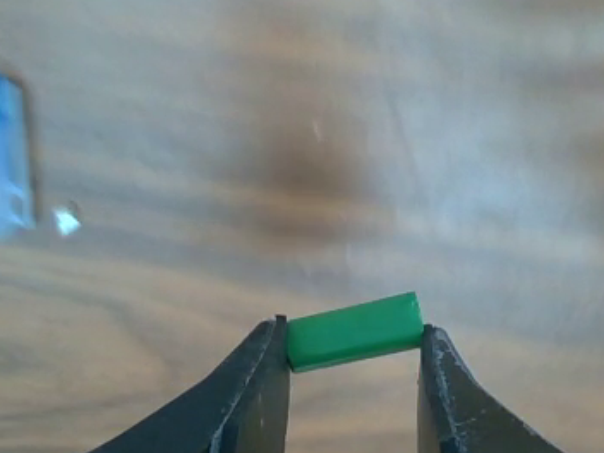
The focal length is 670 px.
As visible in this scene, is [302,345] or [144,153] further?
[144,153]

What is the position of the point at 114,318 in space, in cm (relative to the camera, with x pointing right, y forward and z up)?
(-5.5, 20.6, -2.7)

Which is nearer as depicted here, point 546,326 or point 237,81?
point 237,81

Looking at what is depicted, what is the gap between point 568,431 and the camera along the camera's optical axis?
227 millimetres

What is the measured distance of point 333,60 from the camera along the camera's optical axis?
18.0 centimetres

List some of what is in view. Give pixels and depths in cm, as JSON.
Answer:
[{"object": "green cap", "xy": [354, 330], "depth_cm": 13.9}]

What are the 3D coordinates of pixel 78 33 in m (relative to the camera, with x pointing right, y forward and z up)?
(-0.056, 0.177, 0.049)

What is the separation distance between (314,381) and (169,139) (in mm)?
88

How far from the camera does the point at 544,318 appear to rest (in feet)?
0.690

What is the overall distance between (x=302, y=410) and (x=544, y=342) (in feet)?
0.272

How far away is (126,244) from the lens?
0.198 meters

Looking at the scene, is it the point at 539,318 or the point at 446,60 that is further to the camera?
the point at 539,318

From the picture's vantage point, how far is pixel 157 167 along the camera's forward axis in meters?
0.190

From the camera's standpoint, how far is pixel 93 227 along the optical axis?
0.643 feet

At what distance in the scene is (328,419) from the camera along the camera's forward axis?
0.222 meters

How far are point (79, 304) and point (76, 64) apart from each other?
0.227 ft

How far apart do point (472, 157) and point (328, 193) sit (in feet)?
0.141

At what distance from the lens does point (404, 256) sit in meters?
0.201
